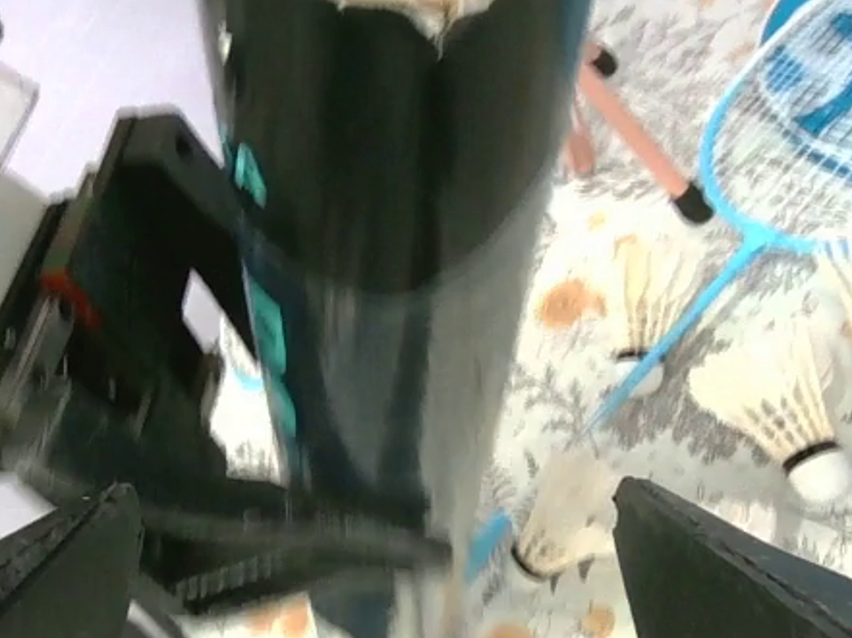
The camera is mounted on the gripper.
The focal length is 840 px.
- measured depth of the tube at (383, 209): 133mm.
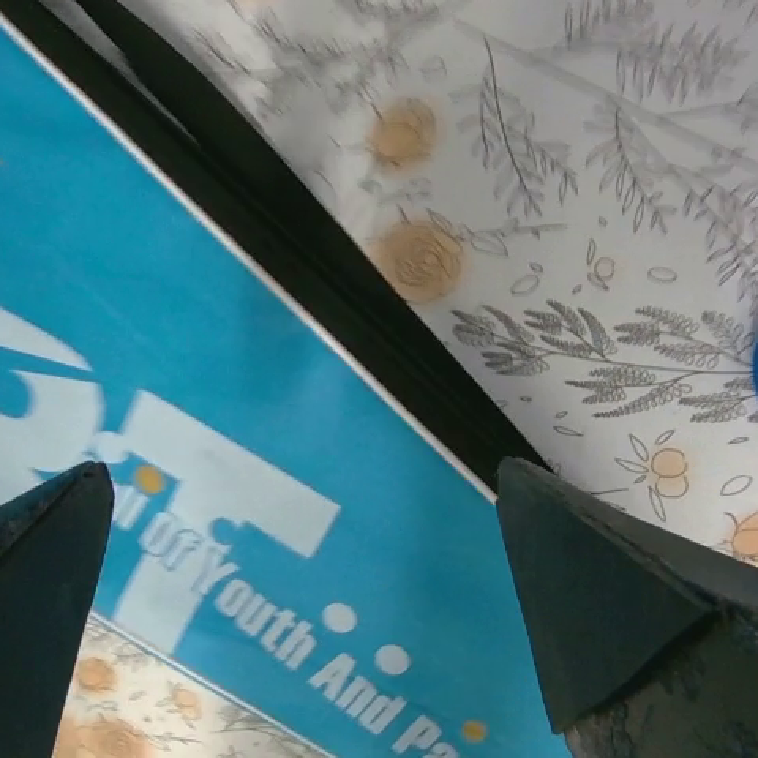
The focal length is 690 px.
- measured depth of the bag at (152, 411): 246mm.
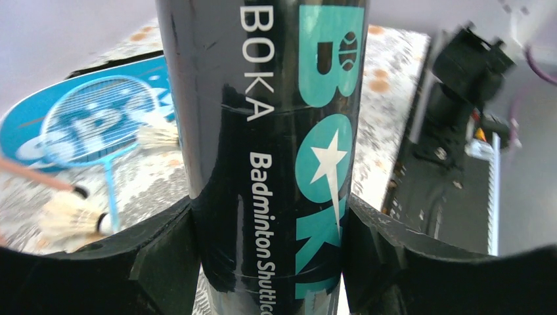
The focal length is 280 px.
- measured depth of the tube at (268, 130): 73mm.
